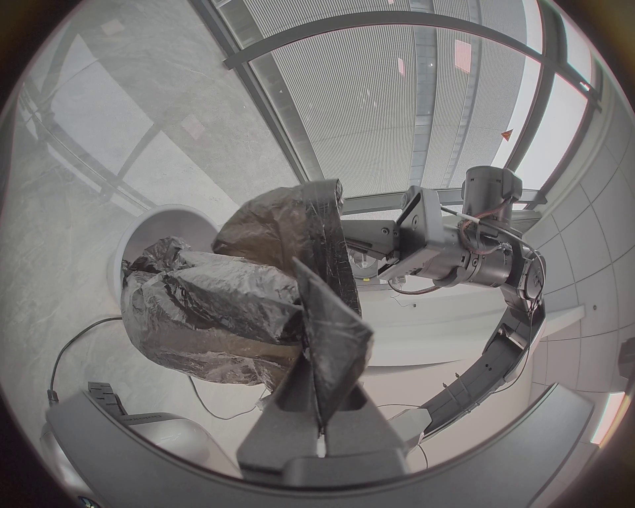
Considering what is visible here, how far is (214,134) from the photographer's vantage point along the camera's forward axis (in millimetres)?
535

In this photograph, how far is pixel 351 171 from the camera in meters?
1.381

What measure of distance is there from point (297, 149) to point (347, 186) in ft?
1.824

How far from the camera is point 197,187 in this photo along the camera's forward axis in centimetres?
48.9

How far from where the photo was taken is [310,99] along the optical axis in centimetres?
83.6

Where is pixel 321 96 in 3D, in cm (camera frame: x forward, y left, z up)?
(81.8, -1.9, 97.4)

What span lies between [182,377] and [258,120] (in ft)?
4.096

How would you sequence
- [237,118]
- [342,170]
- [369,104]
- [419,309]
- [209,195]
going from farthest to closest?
[419,309], [342,170], [369,104], [237,118], [209,195]

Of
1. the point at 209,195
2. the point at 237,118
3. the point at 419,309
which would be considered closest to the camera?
the point at 209,195

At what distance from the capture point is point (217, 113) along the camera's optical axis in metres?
0.536

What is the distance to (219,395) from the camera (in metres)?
0.453

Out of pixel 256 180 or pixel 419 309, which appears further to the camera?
pixel 419 309

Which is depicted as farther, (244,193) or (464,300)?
(464,300)

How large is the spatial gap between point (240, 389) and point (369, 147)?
1648 mm

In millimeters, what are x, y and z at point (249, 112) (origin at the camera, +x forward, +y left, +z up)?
(743, 381, 797)

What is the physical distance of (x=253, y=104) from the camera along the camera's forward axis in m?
0.763

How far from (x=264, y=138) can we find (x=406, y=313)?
2.191 m

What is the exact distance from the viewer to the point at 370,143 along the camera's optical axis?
43.70 inches

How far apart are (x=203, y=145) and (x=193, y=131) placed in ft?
0.215

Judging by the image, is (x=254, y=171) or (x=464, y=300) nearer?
(x=254, y=171)

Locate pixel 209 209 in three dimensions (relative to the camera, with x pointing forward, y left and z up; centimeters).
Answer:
(53.8, 38.9, 16.3)

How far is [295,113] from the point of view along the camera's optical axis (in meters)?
0.932

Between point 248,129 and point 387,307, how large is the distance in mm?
2132
